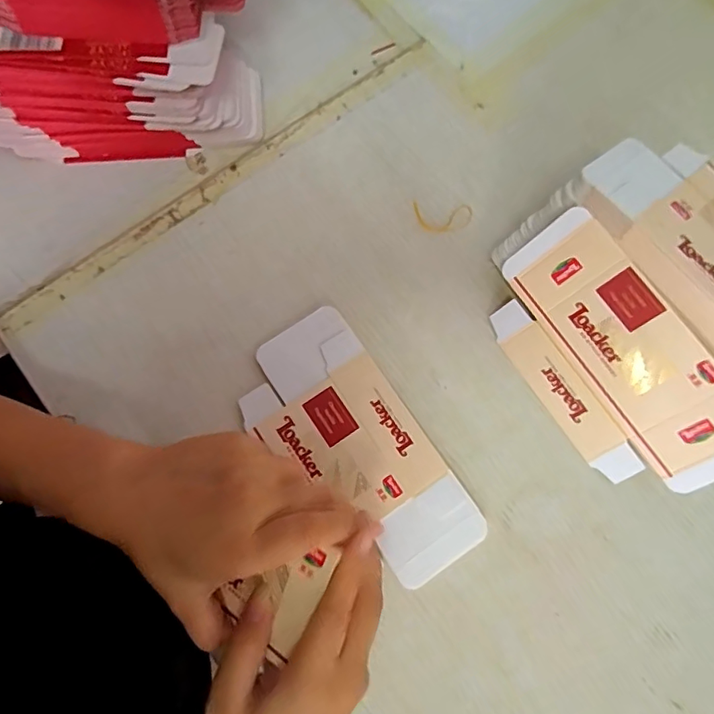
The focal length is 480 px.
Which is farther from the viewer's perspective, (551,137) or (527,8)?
(527,8)

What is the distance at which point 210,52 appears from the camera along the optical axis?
0.353m

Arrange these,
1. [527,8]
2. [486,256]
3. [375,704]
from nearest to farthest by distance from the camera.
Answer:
1. [375,704]
2. [486,256]
3. [527,8]

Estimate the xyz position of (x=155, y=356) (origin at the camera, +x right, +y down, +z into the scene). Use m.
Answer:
(-0.143, 0.000, 0.341)

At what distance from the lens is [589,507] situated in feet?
1.095

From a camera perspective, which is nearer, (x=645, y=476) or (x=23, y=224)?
(x=645, y=476)

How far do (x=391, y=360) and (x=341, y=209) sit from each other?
0.421ft

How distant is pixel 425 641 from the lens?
0.308 meters

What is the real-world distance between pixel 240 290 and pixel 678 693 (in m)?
0.399

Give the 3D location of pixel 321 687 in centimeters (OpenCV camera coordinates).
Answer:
(-1.7, 15.5, 22.5)

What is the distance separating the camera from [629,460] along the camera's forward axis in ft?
1.081

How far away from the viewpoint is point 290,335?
1.147ft

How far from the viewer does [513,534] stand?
0.327m

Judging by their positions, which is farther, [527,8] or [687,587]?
[527,8]

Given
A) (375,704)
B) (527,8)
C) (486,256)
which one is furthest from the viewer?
(527,8)

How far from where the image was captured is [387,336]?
35.5 centimetres

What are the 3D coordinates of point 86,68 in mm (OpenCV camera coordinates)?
(-189, -201, 334)

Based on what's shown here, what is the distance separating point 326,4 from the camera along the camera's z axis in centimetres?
42.5

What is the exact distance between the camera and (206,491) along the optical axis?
25.0 centimetres

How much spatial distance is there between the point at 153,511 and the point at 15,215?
0.283 meters

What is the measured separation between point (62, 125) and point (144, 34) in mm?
97

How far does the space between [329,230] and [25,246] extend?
0.768 ft

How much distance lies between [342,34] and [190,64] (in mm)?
151
